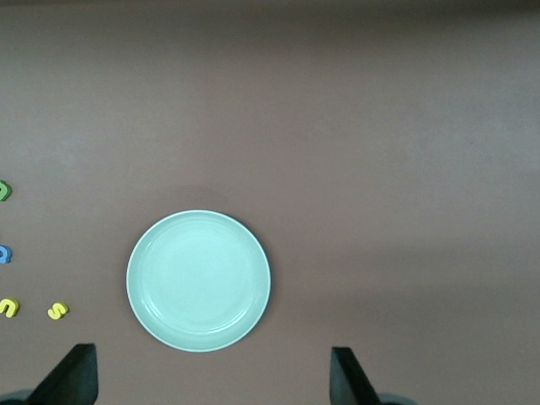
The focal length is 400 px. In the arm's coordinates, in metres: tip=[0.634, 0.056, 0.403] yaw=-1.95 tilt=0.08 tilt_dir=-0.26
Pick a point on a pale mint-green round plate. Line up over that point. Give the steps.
Pale mint-green round plate: pixel (198, 273)
Spot straight below the gripper: (236, 243)
Error right in the image ≈ -0.054 m
Error up in the image ≈ -0.042 m
Image right, in the arm's axes = (cos(yaw), sin(yaw)) = (cos(-1.95), sin(-1.95)) = (-0.370, -0.929)
Image up, in the arm's axes = (-sin(yaw), cos(yaw)) = (0.929, -0.370)
Move = error right × image right + error up × image up = -0.054 × (-0.370, -0.929) + (-0.042) × (0.929, -0.370) = (-0.019, 0.066) m
Target = tip + move = (0.634, 0.056) + (-0.019, 0.066) = (0.615, 0.122) m
Length of the move = √((-0.019)² + 0.066²) = 0.069 m
Lined up before the move (within 0.02 m)? 0.069 ≥ 0.02, so no
